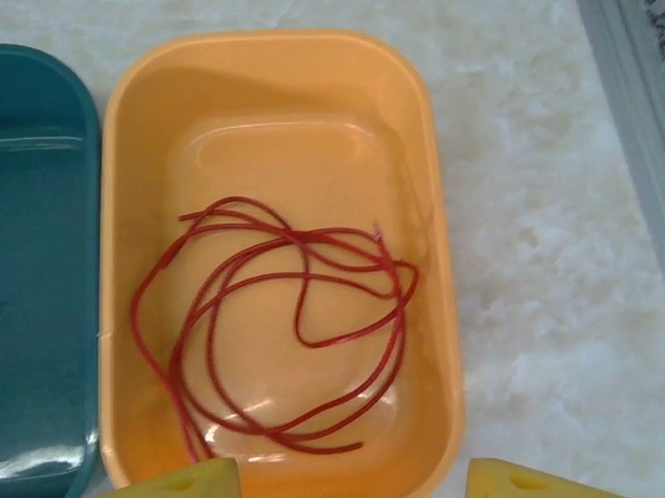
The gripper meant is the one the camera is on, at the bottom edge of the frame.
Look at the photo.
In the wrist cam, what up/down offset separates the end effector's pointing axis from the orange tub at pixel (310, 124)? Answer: Up 37 mm
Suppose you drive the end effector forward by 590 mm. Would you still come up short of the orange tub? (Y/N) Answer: N
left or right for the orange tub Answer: Left
